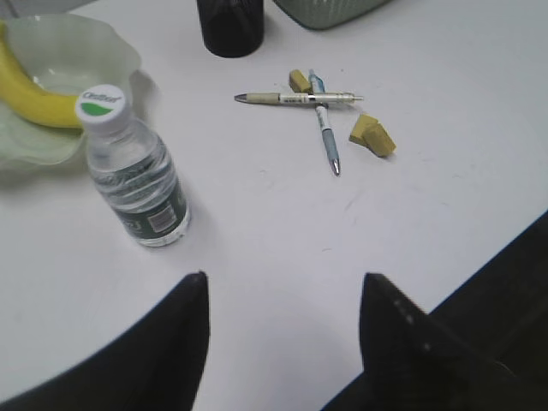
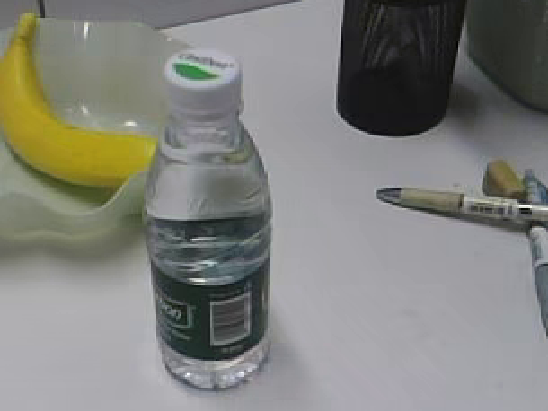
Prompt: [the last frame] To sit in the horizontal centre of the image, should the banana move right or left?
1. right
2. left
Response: 1

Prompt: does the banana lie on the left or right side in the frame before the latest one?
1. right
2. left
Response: 2

